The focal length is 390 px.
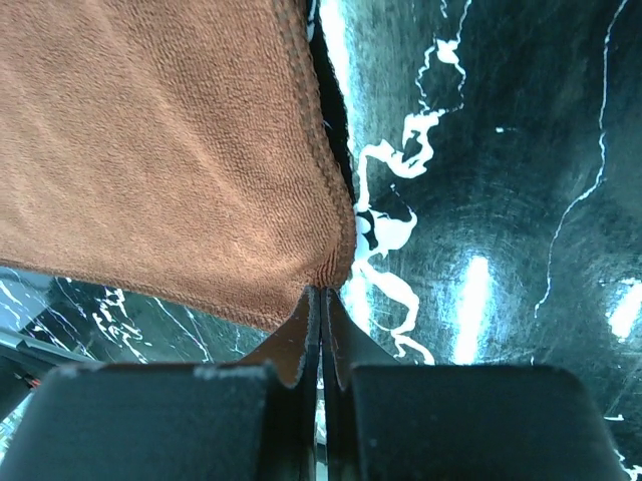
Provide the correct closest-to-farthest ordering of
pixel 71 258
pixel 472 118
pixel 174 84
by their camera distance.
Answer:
pixel 472 118, pixel 174 84, pixel 71 258

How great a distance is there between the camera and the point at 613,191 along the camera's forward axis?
0.332ft

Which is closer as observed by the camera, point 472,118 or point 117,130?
point 472,118

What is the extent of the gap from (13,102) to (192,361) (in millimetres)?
185

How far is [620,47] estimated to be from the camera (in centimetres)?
8.2

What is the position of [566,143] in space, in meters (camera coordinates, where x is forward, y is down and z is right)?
(0.098, -0.026, 0.061)

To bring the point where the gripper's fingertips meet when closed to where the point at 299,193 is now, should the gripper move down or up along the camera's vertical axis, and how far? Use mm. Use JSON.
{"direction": "up", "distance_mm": 37}

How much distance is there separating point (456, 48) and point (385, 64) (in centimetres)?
1.8

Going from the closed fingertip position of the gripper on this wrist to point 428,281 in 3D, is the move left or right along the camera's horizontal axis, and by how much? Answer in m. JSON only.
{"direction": "right", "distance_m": 0.040}

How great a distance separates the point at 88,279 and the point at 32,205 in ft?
0.165

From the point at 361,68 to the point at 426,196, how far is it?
0.141 feet

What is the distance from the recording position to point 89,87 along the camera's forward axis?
143 mm

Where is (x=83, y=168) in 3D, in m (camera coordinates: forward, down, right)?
(0.173, -0.034, -0.107)

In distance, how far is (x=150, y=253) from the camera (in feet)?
0.634

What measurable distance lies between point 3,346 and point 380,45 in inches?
20.26

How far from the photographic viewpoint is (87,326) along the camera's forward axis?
312 millimetres

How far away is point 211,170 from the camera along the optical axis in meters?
0.145

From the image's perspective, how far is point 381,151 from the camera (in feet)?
0.389

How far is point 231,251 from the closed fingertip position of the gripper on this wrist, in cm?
4.6

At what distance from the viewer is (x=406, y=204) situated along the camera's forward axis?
0.127 meters

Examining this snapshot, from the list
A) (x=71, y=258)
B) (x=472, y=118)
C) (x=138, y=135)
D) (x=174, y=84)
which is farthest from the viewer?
(x=71, y=258)

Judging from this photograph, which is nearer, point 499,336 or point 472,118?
point 472,118

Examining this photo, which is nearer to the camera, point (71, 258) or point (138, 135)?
point (138, 135)

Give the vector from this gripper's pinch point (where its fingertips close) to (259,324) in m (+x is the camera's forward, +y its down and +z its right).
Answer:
(0.043, 0.019, -0.030)

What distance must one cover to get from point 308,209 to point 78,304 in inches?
9.41

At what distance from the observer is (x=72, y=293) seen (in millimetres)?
279

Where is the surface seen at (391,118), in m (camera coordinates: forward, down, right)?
(0.111, -0.036, 0.019)
